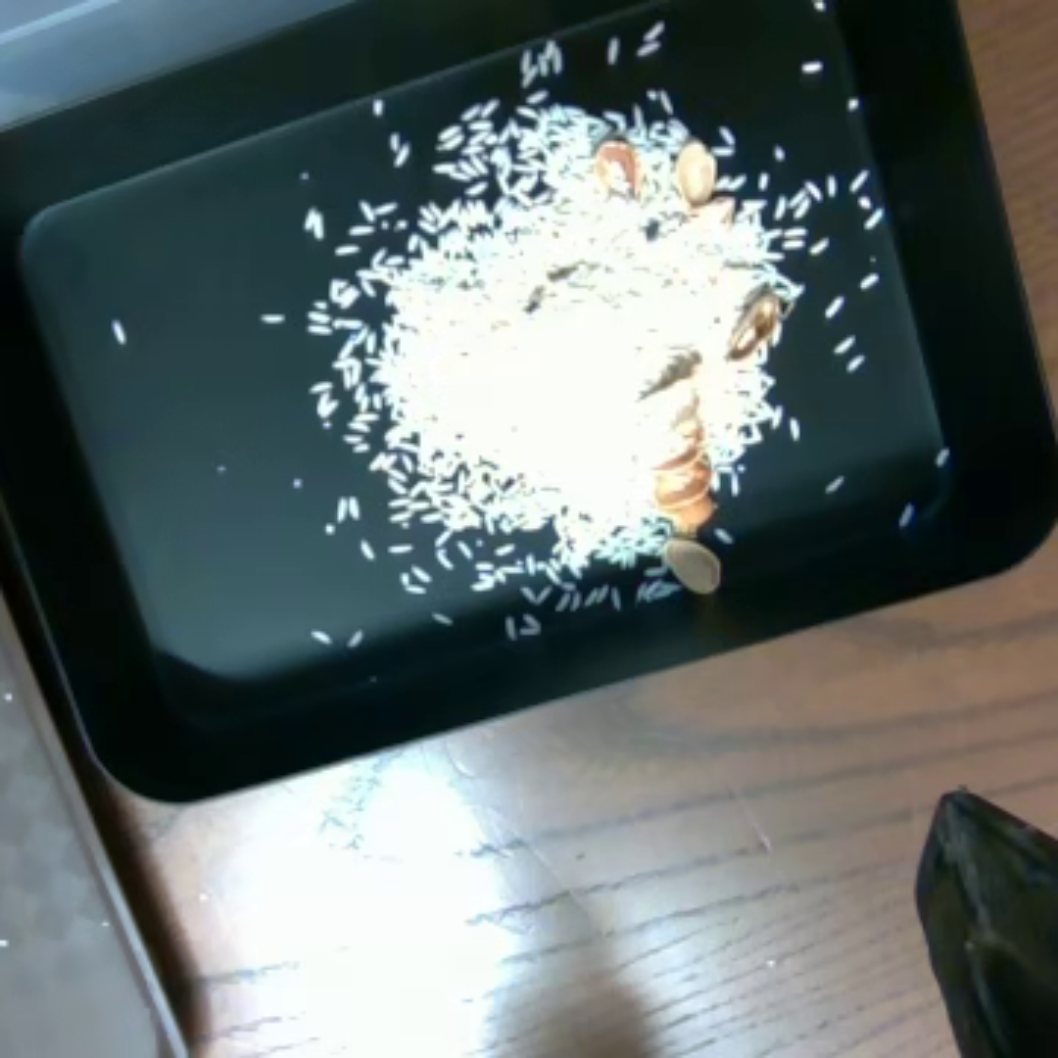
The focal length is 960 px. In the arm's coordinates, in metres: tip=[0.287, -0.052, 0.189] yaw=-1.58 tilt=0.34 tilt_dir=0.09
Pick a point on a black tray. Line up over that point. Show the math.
Black tray: at (157, 471)
Spot straight below the gripper: (462, 579)
Error right in the picture ≈ -0.094 m
Error up in the picture ≈ 0.032 m
Picture right, in the arm's axes = (cos(yaw), sin(yaw)) = (cos(-1.58), sin(-1.58)) = (-0.009, -1.000)
Picture up, in the arm's axes = (-sin(yaw), cos(yaw)) = (1.000, -0.009)
Move = error right · picture right + error up · picture up = -0.094 · (-0.009, -1.000) + 0.032 · (1.000, -0.009) = (0.033, 0.094) m
New position = tip + move = (0.287, -0.052) + (0.033, 0.094) = (0.320, 0.042) m
Length of the move = √(0.033² + 0.094²) = 0.100 m
Lined up already (within 0.02 m)? 0.100 ≥ 0.02, so no
